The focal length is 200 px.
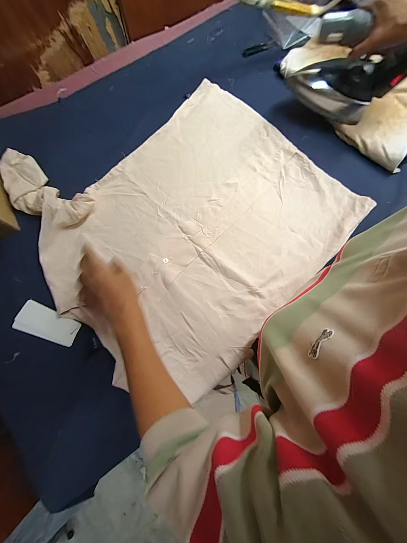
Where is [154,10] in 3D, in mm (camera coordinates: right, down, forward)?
(-145, -776, 596)

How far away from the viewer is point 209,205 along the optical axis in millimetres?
449

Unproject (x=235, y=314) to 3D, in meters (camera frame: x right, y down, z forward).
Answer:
(0.064, 0.085, 0.396)

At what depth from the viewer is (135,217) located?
17.33 inches

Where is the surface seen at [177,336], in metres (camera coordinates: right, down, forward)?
(-0.049, 0.125, 0.384)

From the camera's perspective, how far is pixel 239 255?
0.424 metres

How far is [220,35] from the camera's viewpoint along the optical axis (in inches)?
21.83

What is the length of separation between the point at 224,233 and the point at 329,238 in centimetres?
22.8

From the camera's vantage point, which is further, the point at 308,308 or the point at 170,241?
the point at 170,241

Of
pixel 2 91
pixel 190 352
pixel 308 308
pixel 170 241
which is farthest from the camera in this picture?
pixel 2 91

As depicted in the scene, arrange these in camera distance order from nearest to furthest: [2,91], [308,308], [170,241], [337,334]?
1. [337,334]
2. [308,308]
3. [170,241]
4. [2,91]

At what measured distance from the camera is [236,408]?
2.189 feet

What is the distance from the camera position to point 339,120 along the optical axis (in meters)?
0.470

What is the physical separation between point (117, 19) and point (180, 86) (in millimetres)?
201

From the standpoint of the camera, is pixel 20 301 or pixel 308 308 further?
pixel 20 301

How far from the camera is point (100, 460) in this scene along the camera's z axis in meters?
0.356

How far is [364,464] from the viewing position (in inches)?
3.89

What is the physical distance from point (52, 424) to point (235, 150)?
2.221ft

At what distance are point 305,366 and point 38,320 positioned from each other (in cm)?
46.3

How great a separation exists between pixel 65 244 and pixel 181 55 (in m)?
0.586

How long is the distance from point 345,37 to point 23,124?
70.7cm

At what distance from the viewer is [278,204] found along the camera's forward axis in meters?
0.453

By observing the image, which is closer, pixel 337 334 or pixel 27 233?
pixel 337 334
